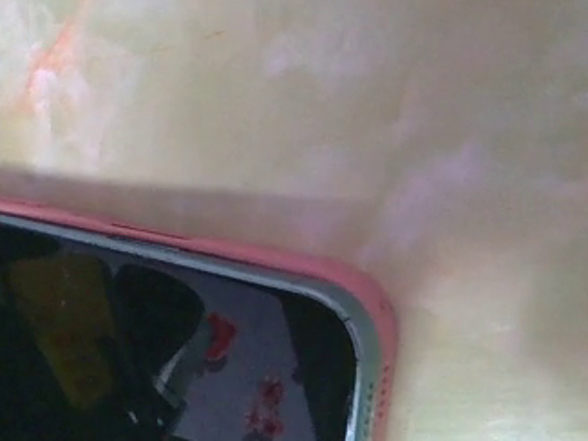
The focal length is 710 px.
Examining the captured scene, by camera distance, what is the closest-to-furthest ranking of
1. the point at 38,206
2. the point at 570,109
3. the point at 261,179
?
the point at 570,109 < the point at 261,179 < the point at 38,206

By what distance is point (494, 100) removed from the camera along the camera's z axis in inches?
4.66

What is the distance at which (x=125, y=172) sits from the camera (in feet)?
0.511

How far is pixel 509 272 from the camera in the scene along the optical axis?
0.395 feet

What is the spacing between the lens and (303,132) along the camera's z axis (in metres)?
0.135

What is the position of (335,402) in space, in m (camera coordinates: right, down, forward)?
(0.007, 0.031, 0.120)

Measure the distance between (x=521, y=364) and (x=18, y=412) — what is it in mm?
115

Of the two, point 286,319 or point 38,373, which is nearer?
point 286,319

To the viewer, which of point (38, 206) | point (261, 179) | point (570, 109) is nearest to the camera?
point (570, 109)

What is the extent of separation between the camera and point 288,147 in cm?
13.6

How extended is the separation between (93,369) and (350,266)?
0.061m

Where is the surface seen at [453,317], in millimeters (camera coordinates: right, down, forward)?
(28, 17, 126)

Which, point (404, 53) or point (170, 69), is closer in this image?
point (404, 53)

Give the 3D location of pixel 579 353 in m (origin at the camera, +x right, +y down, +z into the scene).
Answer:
(0.046, 0.022, 0.117)

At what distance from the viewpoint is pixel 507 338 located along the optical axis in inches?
4.79

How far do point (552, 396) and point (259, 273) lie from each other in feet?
0.176

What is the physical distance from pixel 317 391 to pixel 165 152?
0.200 feet

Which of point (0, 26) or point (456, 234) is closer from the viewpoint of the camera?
point (456, 234)

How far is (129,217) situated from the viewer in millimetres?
157

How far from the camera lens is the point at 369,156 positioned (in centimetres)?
12.9

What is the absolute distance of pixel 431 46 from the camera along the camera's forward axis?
0.122 m

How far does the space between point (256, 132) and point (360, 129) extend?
0.022m
